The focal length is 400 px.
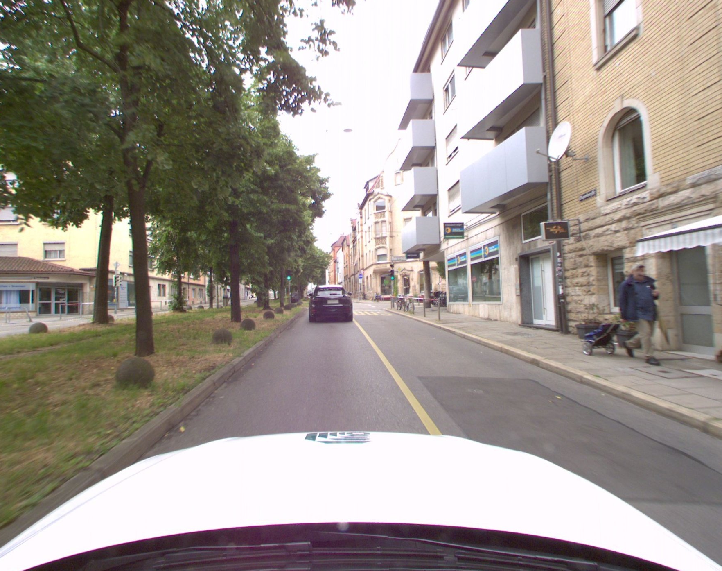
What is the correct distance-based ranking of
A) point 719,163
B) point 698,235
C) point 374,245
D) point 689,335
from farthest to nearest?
point 374,245
point 689,335
point 719,163
point 698,235

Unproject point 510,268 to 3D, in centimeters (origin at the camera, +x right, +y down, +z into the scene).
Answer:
(538, -62, 1497)

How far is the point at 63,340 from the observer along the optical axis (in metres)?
9.99

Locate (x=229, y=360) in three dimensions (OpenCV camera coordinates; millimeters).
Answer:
(-2536, 1407, 7394)

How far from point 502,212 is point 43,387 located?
1461 centimetres

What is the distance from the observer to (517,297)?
47.5 feet

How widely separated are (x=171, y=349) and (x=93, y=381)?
3173 millimetres

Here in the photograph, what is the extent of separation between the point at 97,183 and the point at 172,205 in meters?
4.70

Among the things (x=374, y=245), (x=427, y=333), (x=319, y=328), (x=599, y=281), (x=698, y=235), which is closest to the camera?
(x=698, y=235)

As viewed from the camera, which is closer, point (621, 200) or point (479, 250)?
point (621, 200)

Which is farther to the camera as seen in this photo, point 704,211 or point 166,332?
point 166,332

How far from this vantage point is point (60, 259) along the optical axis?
29704mm

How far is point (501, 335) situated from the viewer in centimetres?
1129

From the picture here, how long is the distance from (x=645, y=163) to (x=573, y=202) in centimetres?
253

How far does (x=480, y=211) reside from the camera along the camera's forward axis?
50.5 feet

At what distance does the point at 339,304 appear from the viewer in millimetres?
16798

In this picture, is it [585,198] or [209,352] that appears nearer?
[209,352]

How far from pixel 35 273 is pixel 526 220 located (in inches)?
1203

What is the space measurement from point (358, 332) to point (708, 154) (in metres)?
9.22

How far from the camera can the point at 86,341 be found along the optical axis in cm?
952

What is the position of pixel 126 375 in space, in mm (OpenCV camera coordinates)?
(-3115, 1167, 5040)

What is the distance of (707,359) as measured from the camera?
7.46m

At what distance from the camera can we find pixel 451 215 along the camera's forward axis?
21.4 metres
